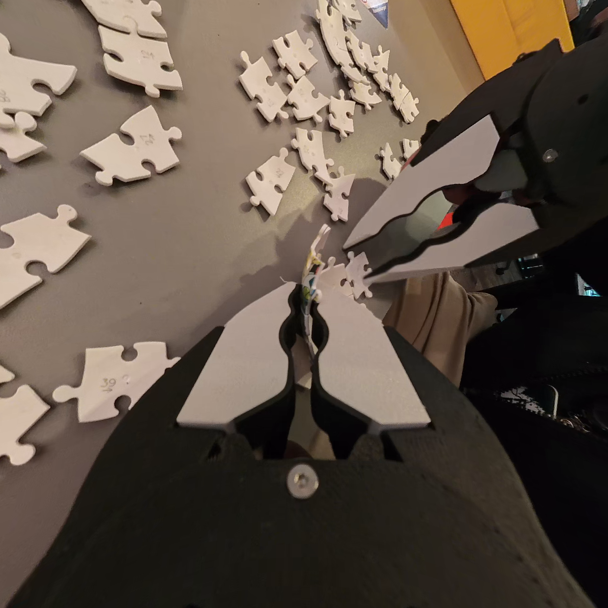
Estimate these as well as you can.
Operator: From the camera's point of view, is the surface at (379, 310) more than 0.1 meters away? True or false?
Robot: true
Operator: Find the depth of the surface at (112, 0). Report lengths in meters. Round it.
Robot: 0.11 meters
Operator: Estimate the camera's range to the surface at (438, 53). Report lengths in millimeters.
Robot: 336 millimeters
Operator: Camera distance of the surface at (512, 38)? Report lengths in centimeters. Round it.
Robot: 39 centimeters
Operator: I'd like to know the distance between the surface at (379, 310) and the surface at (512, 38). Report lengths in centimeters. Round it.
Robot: 51 centimeters
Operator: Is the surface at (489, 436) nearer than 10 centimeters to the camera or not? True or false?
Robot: true
